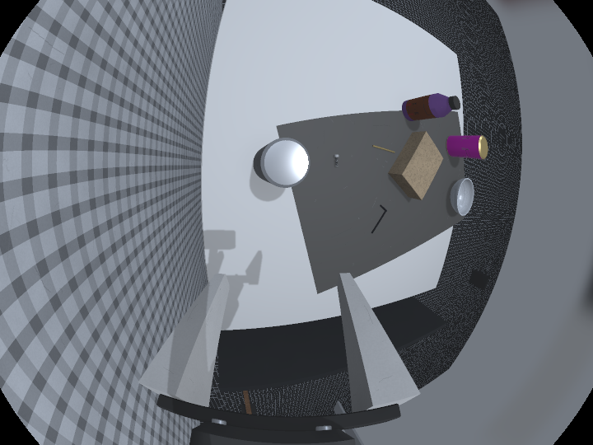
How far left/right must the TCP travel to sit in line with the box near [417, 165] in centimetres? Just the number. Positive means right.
28.2
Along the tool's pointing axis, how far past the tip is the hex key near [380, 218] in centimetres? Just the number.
32.6
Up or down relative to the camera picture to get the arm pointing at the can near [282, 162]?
up
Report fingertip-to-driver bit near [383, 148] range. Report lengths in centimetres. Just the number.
42.1
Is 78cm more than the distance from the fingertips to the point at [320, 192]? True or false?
True.
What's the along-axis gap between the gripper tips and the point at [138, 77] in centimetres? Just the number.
8.3
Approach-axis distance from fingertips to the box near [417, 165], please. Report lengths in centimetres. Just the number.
33.6
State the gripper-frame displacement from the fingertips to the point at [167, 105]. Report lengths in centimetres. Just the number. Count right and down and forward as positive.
[-15.8, -11.1, 17.4]
